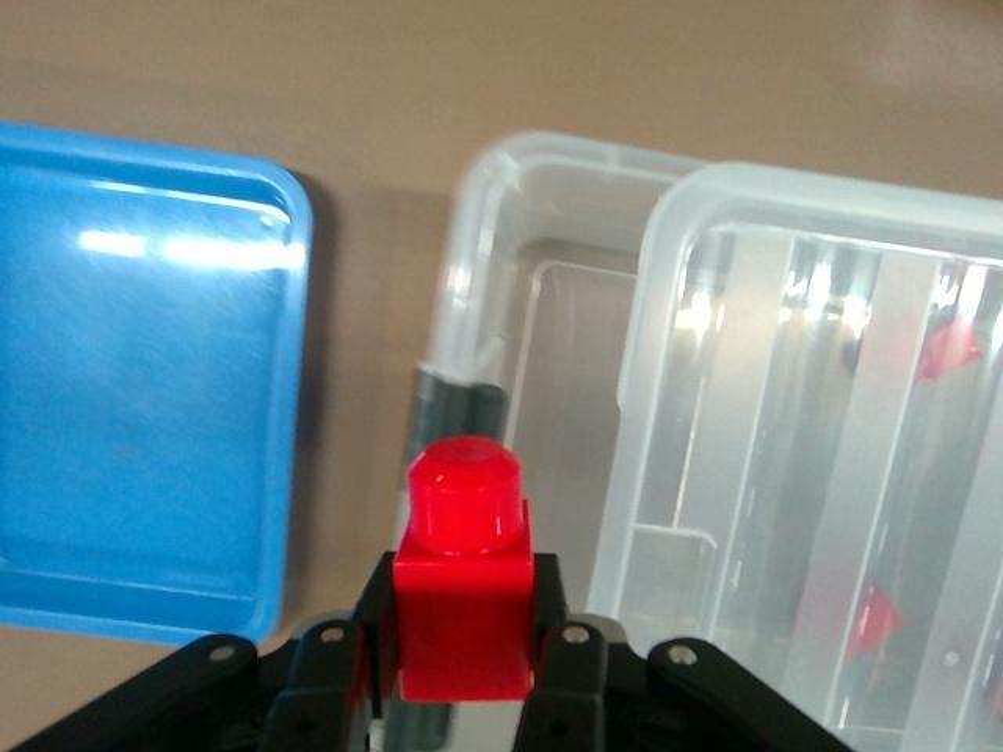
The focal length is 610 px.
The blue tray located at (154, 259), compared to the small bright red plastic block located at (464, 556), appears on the left side in the image.
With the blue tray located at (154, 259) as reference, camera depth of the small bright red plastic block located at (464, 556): closer.
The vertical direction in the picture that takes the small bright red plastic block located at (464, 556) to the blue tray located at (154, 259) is up.
